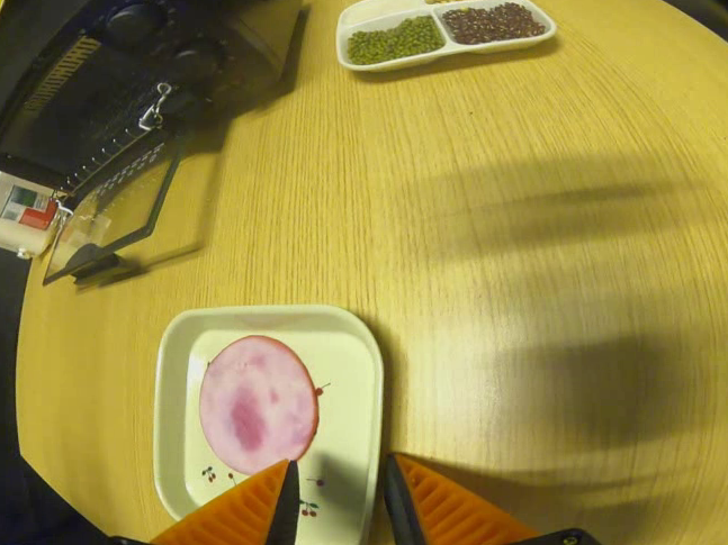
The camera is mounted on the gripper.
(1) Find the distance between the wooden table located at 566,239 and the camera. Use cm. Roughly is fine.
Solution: 13
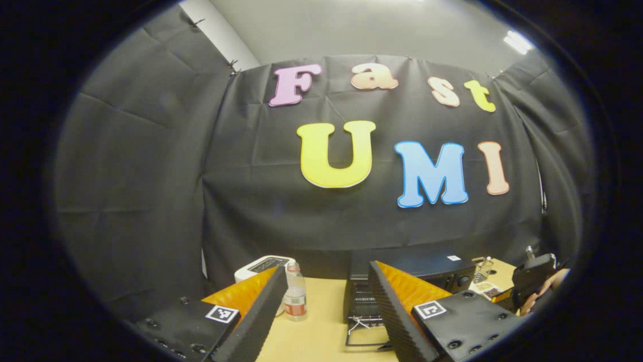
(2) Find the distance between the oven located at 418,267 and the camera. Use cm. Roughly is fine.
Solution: 38
